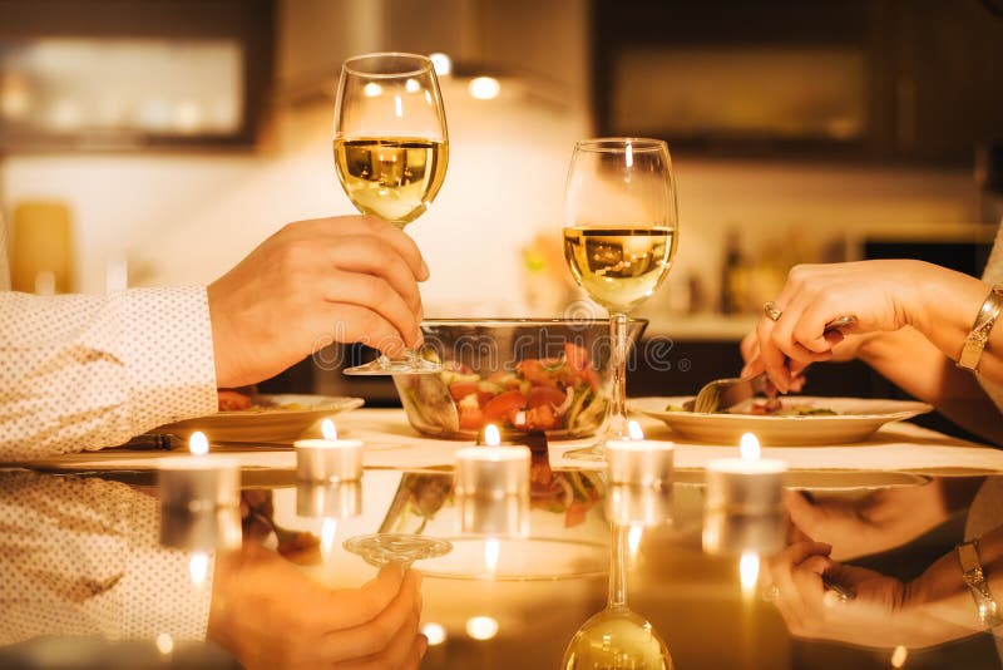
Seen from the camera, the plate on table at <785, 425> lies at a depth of 1.252 metres.
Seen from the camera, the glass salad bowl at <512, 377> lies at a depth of 1.270 metres.
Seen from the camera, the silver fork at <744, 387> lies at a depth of 1.358 metres.
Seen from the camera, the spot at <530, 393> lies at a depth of 1.274 metres.
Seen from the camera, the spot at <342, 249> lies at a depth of 1.127 metres.
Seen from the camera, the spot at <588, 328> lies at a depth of 1.289 metres.
